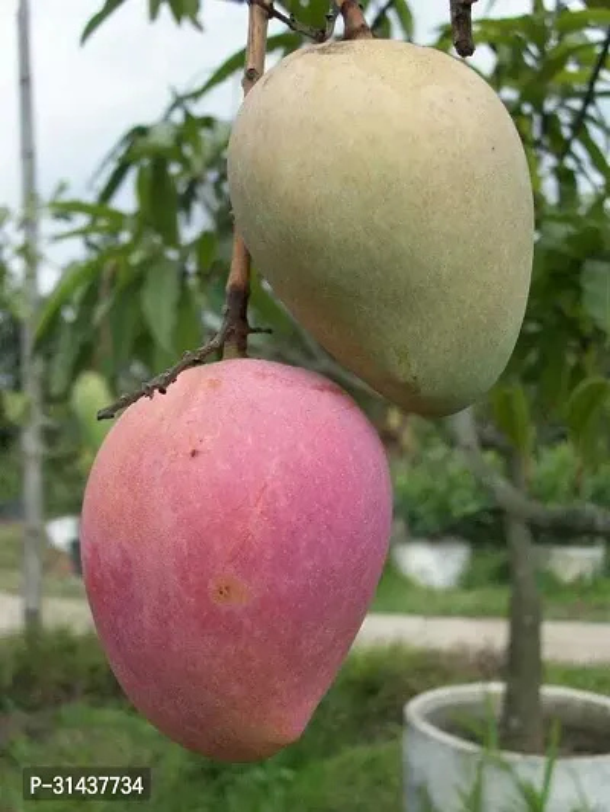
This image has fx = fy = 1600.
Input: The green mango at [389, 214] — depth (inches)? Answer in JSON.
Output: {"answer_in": 18}
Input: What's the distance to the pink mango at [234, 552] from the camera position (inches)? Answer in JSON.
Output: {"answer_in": 19}
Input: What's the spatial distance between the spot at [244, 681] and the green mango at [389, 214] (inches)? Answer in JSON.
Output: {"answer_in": 6}
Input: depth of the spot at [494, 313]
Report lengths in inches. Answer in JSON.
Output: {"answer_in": 19}
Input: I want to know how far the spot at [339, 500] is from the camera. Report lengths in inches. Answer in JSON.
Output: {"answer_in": 19}
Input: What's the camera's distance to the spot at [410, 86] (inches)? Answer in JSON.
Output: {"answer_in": 19}
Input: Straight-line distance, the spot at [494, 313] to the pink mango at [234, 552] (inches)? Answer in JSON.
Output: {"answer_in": 4}
